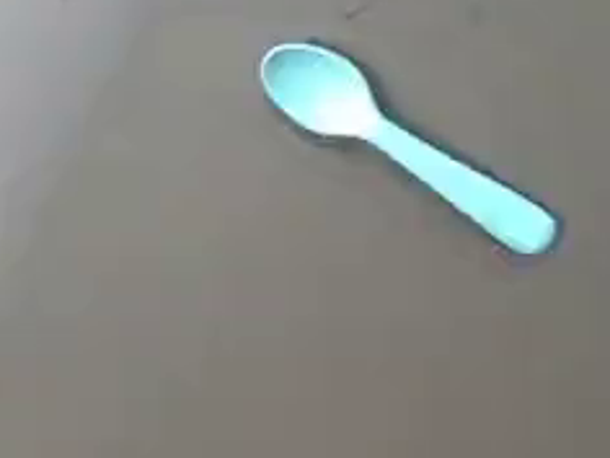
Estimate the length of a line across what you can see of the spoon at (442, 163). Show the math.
Actual size ≈ 15.8 cm
Opposite edges: (265, 57), (556, 231)
Apparent size = √((556 - 265)² + (231 - 57)²) = 339 px
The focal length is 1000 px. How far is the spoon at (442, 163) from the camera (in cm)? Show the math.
Distance = focal length × actual size / apparent size = 1000 × 15.8 / 339 = 46.6 cm
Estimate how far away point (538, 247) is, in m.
0.47
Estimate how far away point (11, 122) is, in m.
0.46
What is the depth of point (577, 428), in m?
0.52
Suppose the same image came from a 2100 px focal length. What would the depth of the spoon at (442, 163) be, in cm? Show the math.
Distance = focal length × actual size / apparent size = 2100 × 15.8 / 339 = 97.9 cm
